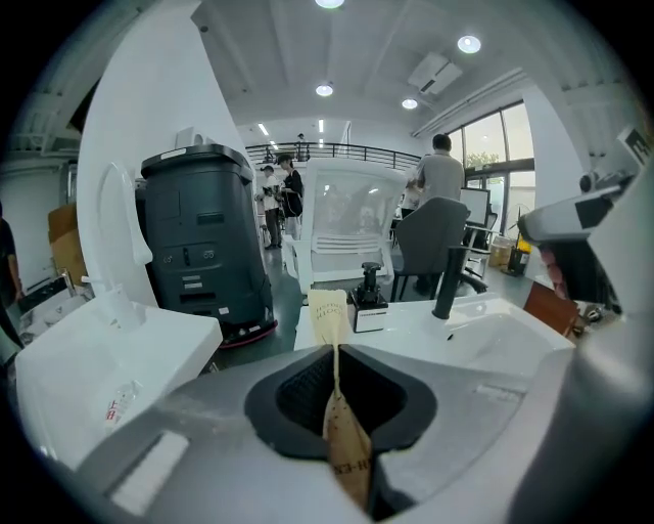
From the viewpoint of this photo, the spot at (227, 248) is 624 millimetres away.
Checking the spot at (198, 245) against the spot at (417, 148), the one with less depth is the spot at (198, 245).
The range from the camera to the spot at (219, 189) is 547 millimetres.
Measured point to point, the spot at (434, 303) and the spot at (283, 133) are 7000 millimetres apart.
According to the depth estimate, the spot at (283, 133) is 4681 millimetres from the camera.
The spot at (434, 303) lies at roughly 371 millimetres from the camera.
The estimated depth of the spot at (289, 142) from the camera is 4968 millimetres.
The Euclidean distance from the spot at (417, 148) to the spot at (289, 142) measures 5066 millimetres.
